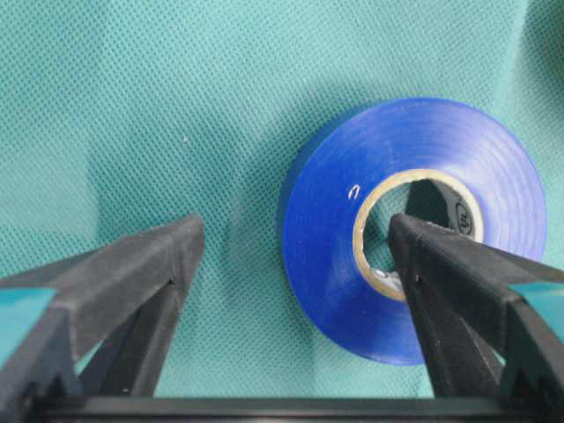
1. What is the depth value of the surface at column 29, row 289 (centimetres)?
The camera is 10 centimetres from the surface at column 29, row 289.
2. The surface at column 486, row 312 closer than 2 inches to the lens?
no
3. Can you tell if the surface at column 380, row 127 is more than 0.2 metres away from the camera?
no
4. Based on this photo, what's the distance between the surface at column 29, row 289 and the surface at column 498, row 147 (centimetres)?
12 centimetres or so.
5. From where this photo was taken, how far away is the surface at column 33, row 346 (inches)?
It's roughly 3 inches from the lens.
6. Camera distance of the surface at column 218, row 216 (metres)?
Approximately 0.16 metres.
